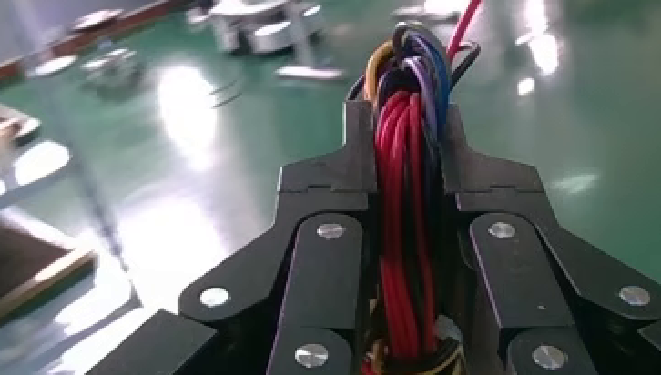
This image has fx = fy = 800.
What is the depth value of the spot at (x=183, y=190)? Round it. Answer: 3.4 meters
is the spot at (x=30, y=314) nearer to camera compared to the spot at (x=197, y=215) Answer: yes
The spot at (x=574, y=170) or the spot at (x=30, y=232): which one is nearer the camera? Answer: the spot at (x=30, y=232)
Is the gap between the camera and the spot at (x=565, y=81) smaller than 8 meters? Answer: yes
